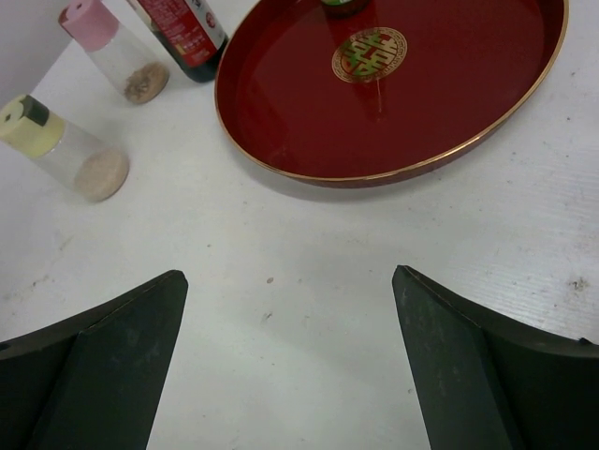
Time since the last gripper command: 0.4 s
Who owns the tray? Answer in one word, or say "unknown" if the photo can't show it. Unknown
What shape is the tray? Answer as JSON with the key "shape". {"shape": "round"}
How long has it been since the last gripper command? It has been 0.4 s since the last gripper command.
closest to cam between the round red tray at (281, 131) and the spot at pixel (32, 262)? The round red tray at (281, 131) is nearer the lens.
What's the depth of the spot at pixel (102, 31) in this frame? It's 372 mm away.
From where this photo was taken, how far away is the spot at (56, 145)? It's about 335 mm away.
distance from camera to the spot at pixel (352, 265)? The depth is 267 mm.
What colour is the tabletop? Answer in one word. White
